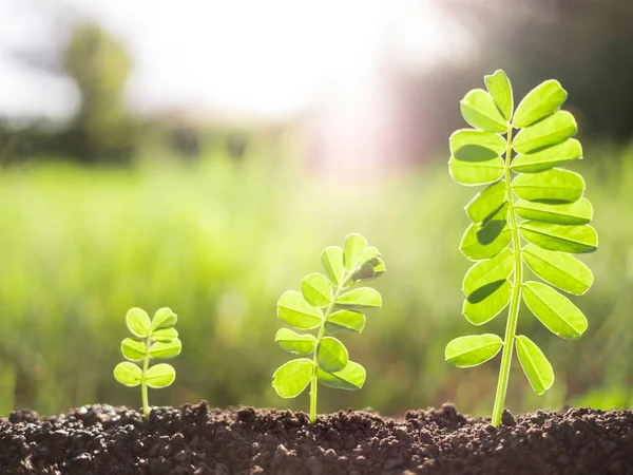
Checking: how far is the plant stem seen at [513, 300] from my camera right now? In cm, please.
about 25.9 centimetres
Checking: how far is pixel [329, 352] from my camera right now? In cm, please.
about 26.3 centimetres
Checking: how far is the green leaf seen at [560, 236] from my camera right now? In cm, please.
about 25.6 centimetres
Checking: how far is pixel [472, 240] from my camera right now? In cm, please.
about 24.8 centimetres
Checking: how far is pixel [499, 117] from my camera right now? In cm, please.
about 24.7 centimetres
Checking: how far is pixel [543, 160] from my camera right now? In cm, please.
about 24.8 centimetres
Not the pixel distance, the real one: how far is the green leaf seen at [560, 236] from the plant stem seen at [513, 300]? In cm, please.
about 2.0 centimetres
